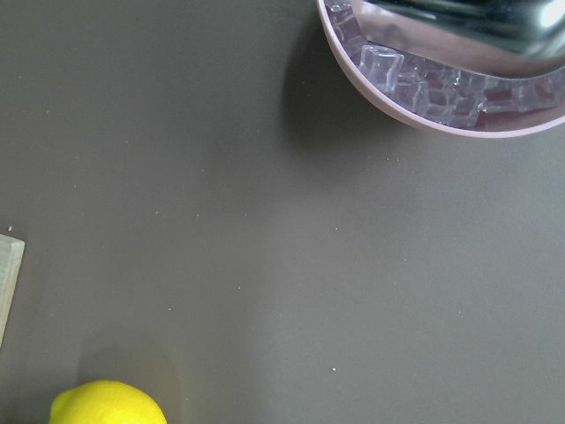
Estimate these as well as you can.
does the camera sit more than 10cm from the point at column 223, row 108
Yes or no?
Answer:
Yes.
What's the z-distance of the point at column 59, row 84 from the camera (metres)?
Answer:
0.328m.
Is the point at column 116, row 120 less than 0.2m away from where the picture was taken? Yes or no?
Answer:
No.
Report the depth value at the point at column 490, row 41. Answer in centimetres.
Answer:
23.6cm.
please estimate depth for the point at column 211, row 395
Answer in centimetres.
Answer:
33.3cm.
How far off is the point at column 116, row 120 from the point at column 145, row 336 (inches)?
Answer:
7.0in.
